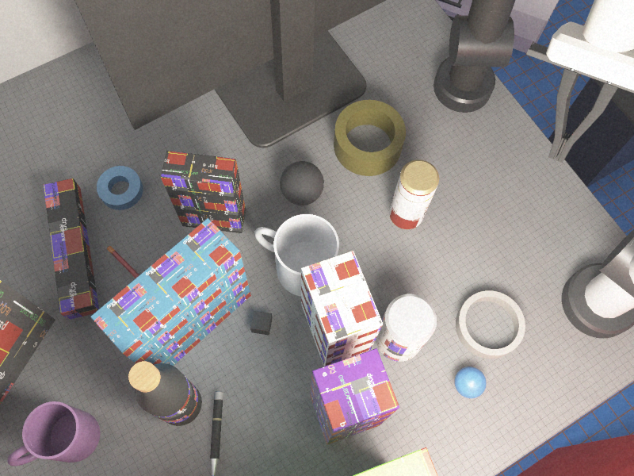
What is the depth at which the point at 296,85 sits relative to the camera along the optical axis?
41.93 inches

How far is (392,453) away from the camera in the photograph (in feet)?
2.965

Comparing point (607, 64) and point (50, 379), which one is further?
point (50, 379)

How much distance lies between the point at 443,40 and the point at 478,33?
7.93 inches

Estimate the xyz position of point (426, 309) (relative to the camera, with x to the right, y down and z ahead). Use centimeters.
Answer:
(14.0, 9.1, 85.0)

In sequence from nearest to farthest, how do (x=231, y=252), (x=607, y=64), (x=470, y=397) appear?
(x=607, y=64)
(x=231, y=252)
(x=470, y=397)

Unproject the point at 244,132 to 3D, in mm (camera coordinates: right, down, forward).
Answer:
(-116, -168, 1068)

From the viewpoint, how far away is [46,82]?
1.101 m

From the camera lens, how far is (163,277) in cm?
78.0

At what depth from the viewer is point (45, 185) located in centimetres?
99.4

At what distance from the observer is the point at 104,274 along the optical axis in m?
0.985

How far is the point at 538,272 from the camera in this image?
100.1 cm

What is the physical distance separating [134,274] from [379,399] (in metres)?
0.437

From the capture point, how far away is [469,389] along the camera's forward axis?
899 millimetres

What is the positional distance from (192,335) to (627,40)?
62.1 cm

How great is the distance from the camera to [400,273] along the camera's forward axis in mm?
996

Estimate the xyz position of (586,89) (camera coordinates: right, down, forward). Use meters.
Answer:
(0.715, -0.395, 1.779)

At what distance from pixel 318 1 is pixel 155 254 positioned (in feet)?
1.436

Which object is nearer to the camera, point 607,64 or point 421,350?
point 607,64

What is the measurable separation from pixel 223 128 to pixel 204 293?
0.359 meters

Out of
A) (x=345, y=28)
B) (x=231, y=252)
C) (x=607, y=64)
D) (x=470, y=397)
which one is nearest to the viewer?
(x=607, y=64)

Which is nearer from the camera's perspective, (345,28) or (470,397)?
(470,397)

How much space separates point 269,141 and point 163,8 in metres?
0.308
